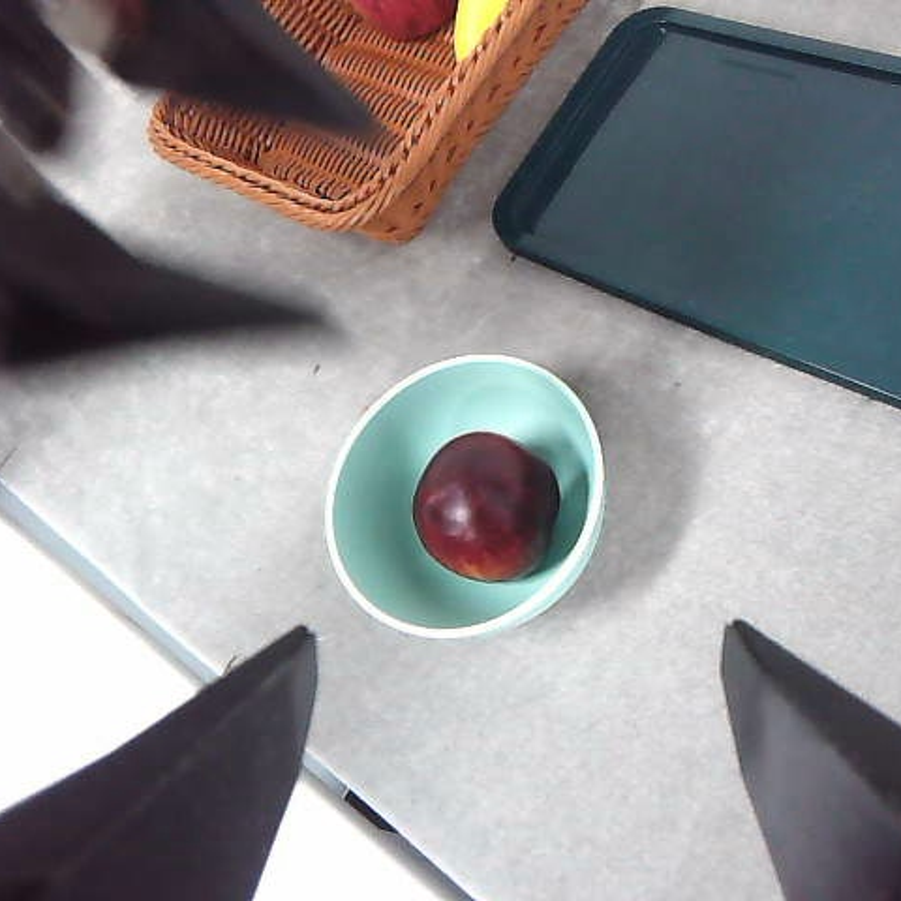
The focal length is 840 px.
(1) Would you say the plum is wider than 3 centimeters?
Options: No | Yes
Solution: Yes
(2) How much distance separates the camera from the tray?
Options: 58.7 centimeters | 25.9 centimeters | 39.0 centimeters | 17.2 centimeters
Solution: 39.0 centimeters
